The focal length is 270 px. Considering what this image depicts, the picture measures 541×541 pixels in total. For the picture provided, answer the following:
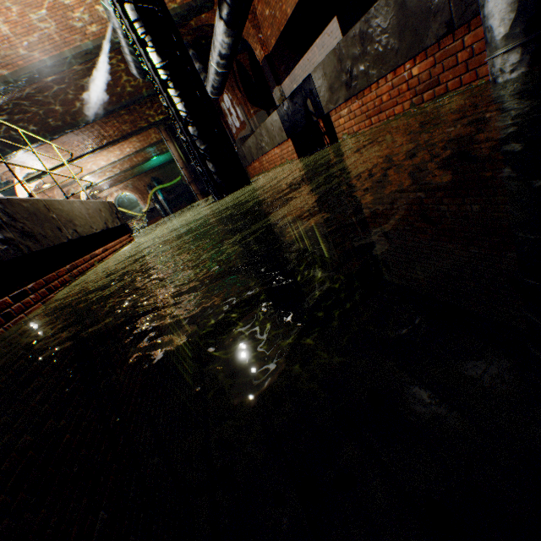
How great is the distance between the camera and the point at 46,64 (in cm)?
805

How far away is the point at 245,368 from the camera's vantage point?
6379mm

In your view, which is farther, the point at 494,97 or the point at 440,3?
the point at 440,3

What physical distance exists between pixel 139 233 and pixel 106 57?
27.9 m

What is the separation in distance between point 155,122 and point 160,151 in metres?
9.70

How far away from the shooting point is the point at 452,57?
8.70 feet

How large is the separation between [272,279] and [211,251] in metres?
17.8

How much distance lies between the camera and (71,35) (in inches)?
306

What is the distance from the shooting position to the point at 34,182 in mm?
16891

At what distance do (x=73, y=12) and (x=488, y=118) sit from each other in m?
10.3

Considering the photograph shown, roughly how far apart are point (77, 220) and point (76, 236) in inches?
21.4

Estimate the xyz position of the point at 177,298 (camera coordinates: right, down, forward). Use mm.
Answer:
(-5269, 1612, 15398)

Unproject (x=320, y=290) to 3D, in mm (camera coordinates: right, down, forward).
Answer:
(1473, 582, 7922)

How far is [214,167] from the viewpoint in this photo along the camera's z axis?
5.56 meters

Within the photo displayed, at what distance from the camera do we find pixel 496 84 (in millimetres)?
2096

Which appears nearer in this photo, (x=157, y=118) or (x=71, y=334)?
(x=71, y=334)

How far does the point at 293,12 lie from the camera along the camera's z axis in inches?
297

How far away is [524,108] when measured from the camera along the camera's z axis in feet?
6.55

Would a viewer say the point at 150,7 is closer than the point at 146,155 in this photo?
Yes

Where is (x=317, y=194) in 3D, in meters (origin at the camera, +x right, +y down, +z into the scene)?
(1.19, -1.92, 6.86)

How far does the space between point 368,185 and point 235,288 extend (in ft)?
29.1

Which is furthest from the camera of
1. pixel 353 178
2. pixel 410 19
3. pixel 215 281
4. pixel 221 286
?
pixel 215 281

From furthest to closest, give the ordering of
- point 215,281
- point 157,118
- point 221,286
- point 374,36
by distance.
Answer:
point 157,118
point 215,281
point 221,286
point 374,36
